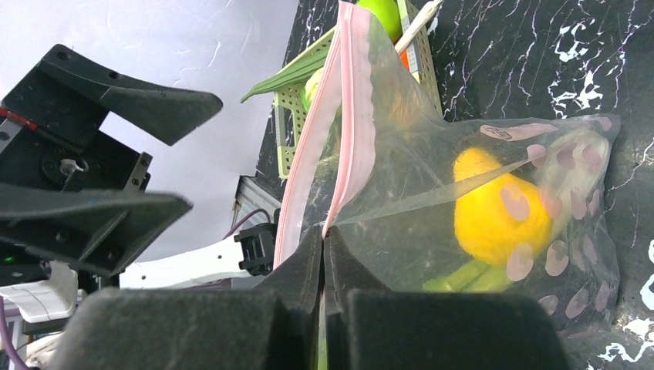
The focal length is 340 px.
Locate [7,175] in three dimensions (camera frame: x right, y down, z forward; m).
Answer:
(-0.198, -0.008, 0.204)

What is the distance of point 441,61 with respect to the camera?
472mm

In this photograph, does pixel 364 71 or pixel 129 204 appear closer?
pixel 364 71

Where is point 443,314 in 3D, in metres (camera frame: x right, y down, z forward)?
(0.012, 0.012, 0.033)

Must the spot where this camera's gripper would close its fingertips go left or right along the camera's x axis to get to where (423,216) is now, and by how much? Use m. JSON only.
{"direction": "right", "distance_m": 0.059}

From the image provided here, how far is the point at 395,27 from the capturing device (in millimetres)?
432

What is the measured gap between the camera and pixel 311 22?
707mm

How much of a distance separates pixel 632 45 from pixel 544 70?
0.073m

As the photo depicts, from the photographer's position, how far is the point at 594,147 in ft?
1.036

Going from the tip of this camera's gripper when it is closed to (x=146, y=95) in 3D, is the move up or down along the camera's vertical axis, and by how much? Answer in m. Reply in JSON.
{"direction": "up", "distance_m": 0.086}

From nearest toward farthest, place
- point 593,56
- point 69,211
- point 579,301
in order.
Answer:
1. point 69,211
2. point 579,301
3. point 593,56

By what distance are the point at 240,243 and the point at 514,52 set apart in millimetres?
466

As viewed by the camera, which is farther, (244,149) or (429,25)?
(244,149)

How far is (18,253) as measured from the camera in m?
0.285

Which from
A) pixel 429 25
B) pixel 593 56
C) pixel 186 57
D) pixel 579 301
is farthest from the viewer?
pixel 186 57

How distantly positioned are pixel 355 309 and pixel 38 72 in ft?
0.940

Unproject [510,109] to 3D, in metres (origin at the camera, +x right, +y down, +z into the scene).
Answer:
(0.220, -0.095, 0.400)

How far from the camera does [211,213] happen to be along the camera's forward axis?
0.851m

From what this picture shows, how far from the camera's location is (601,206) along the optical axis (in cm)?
32.4

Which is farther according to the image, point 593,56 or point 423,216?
point 593,56

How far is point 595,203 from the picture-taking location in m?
0.317

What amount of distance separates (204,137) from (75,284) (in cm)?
42.1

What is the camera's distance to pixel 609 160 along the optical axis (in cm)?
32.7

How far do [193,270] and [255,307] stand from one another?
533 mm

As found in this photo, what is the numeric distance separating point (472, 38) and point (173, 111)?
0.390 metres

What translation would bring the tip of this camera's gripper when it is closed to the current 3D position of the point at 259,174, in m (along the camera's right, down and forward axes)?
(-0.166, -0.053, 0.679)

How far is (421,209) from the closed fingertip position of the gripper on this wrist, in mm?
74
